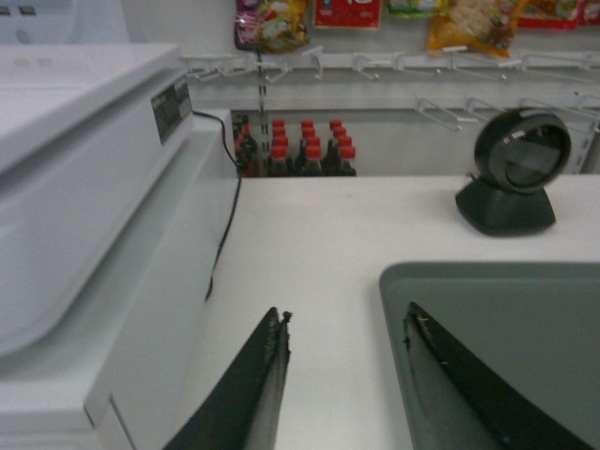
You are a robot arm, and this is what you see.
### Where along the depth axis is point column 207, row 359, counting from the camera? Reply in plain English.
Point column 207, row 359 lies at roughly 29.4 centimetres from the camera.

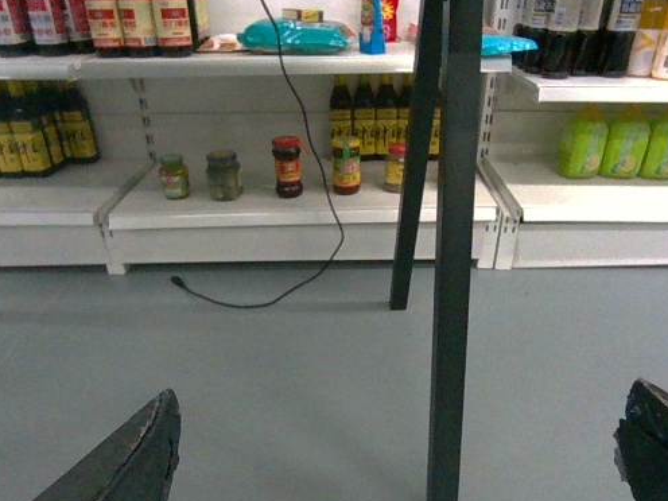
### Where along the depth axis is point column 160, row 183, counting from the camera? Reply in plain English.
Point column 160, row 183 lies at roughly 144.6 centimetres from the camera.

